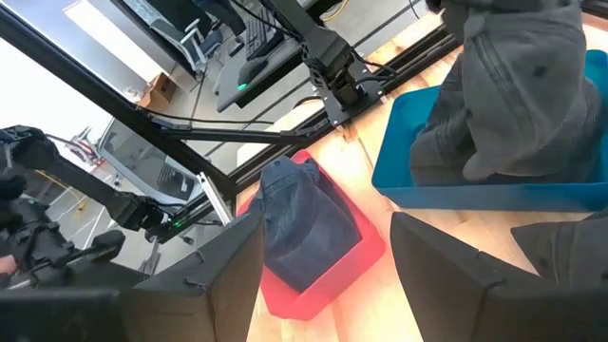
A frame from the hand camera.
(1) lateral offset of the grey hat near [518, 115] from the gripper fingers? A rough figure will do.
Solution: right by 170 millimetres
(2) How far ahead, along the approach direction, is the blue bin near [571, 196] from the gripper fingers? A rough figure will do.
Solution: 180 millimetres
(3) left or right for the blue bin near [571, 196]
Solution: right
(4) Along the tool's pointing axis, how far past the tip is the grey hat near [518, 115]? A rough figure will do.
Solution: 161 millimetres
